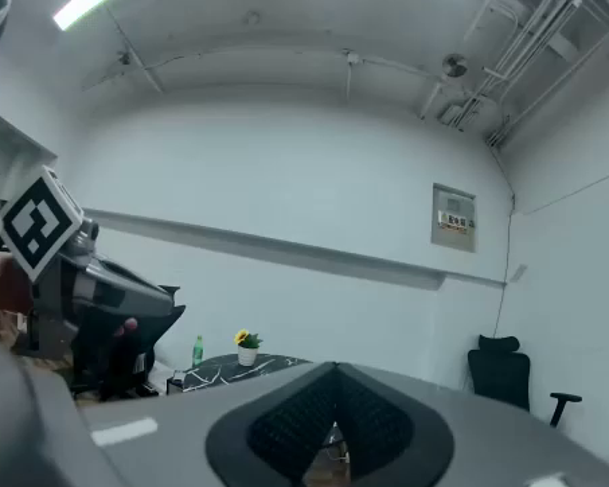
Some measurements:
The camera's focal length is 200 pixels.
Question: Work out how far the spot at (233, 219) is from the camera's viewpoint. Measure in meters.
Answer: 1.53m.

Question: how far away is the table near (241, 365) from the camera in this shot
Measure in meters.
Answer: 0.92m.

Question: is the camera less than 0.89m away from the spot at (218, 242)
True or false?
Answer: False.

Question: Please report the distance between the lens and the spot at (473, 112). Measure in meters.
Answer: 1.36m.

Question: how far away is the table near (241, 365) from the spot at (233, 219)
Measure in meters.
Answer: 1.02m.

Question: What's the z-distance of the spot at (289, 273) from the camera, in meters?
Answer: 1.54m.

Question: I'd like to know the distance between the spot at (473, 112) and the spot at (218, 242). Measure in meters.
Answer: 2.61m.

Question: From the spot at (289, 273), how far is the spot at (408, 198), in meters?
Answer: 1.09m.

